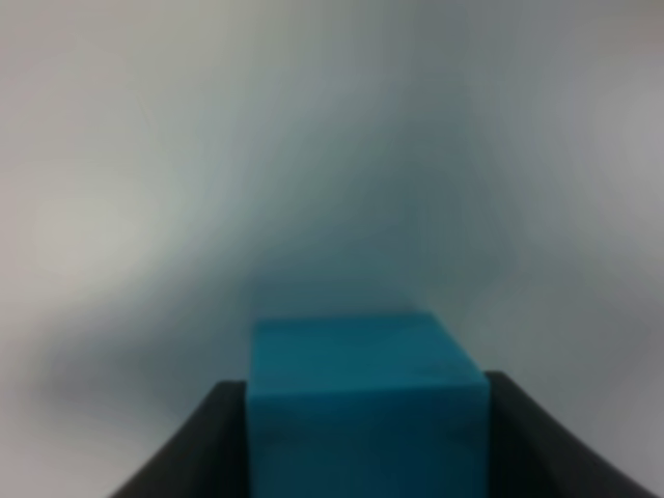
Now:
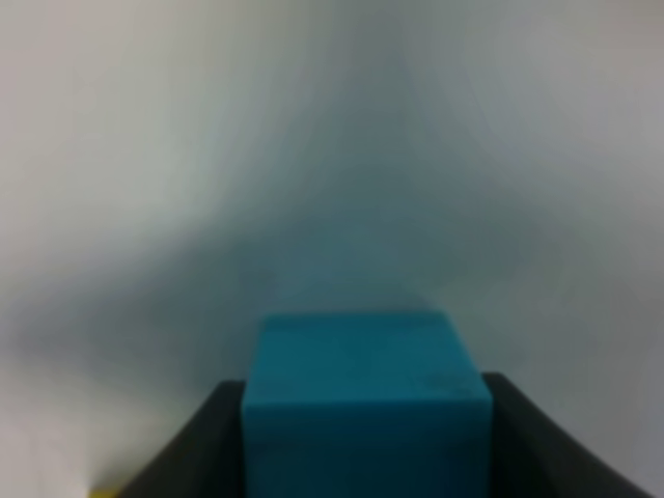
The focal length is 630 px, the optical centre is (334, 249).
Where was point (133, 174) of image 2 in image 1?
out of view
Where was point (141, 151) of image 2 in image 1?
out of view
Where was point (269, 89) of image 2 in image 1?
out of view
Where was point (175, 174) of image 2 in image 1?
out of view
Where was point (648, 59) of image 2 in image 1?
out of view
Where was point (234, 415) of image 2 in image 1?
on the gripper
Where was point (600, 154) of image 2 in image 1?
out of view
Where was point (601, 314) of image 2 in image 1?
out of view
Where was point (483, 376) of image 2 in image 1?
on the gripper
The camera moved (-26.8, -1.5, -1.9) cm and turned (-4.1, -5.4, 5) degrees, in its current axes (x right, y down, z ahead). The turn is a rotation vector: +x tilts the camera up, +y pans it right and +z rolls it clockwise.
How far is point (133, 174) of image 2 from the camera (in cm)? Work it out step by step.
In image 1: out of view, so can't triangulate
Depth by eye ≈ 12.2 cm
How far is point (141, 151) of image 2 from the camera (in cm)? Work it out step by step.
In image 1: out of view, so can't triangulate
Depth by eye ≈ 12.2 cm
